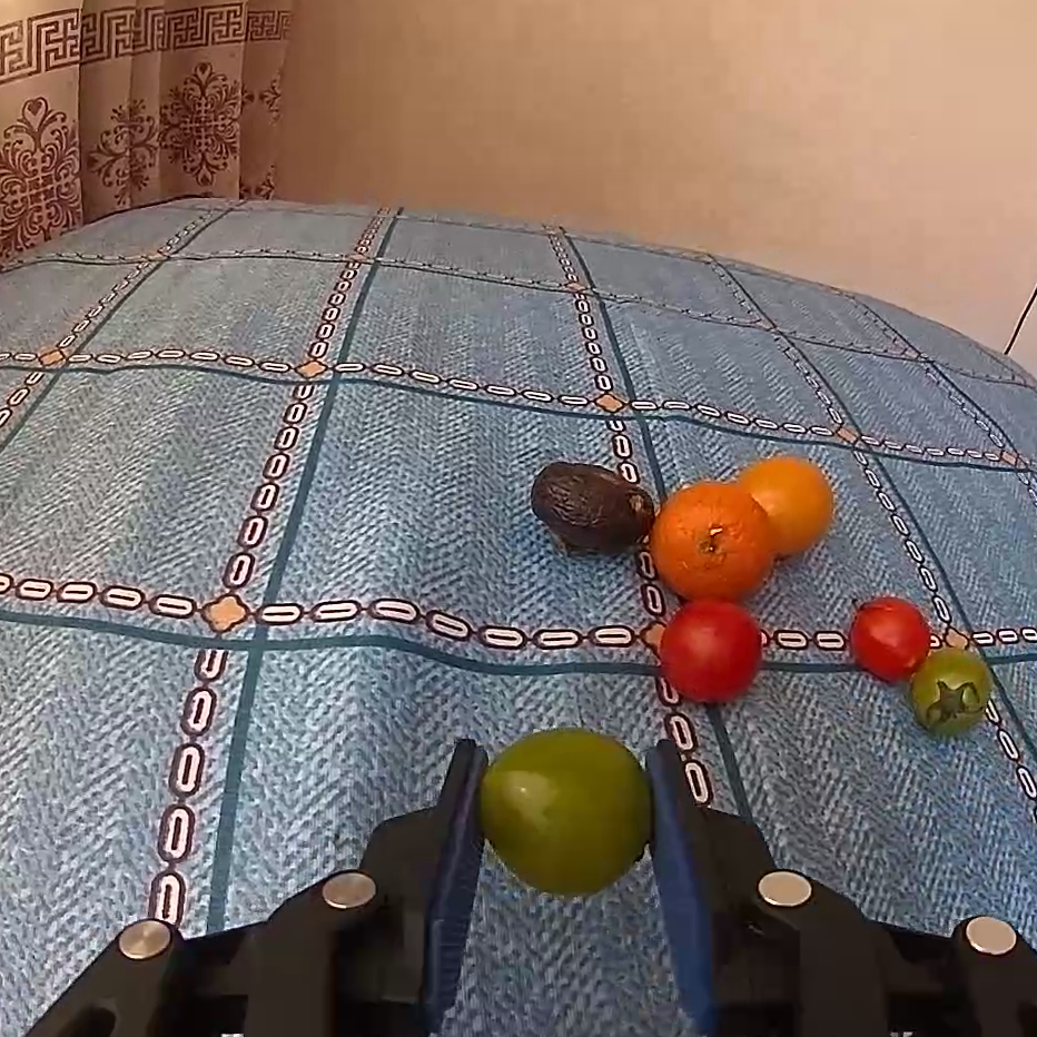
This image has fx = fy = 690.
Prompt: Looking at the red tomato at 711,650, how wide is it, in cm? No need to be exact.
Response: 3

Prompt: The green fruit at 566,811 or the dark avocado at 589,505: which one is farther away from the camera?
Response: dark avocado

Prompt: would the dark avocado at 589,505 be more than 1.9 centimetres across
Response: yes

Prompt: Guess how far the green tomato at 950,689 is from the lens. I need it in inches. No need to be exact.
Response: 7

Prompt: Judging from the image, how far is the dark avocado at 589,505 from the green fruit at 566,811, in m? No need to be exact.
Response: 0.12

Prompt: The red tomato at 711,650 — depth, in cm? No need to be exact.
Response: 18

